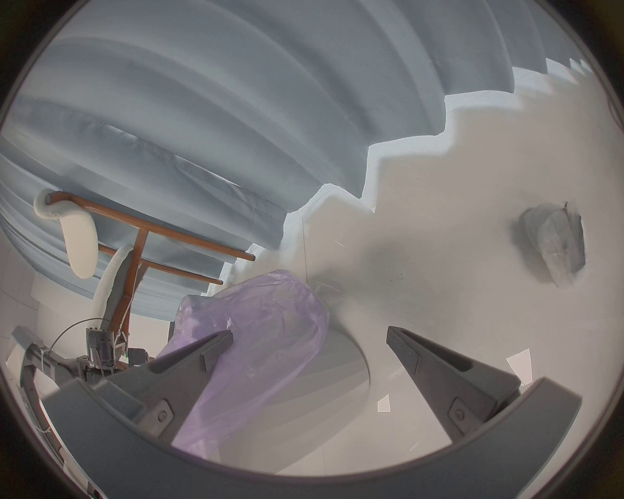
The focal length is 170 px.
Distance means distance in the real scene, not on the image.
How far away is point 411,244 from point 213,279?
836 mm

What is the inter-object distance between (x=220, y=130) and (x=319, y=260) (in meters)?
0.320

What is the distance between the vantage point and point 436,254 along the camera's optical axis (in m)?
0.204

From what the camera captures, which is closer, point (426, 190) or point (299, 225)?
point (426, 190)

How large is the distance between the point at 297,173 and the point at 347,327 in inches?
12.56

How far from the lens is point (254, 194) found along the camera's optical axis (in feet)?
1.189

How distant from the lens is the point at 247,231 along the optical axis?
361mm

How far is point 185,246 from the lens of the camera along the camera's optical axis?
489 millimetres

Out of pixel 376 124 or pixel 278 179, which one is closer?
pixel 376 124

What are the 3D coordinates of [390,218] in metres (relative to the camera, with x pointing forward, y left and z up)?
(0.271, -0.136, 0.054)

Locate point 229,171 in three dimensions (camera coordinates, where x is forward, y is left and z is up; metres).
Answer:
(0.298, 0.164, 0.157)

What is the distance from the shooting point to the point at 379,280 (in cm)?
25.6

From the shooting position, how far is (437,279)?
0.636ft

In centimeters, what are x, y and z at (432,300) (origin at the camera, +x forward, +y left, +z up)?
(19.1, -16.3, -6.7)

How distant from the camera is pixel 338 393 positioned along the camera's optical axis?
0.161m

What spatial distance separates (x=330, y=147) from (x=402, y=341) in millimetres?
246

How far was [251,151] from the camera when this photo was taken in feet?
0.922

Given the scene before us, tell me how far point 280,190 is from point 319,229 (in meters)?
0.126

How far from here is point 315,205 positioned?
425 millimetres

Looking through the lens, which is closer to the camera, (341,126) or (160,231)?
(341,126)

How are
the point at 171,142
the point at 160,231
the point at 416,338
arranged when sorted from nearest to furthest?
the point at 416,338, the point at 171,142, the point at 160,231

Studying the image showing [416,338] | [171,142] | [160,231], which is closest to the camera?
[416,338]

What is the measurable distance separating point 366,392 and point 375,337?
0.087 meters
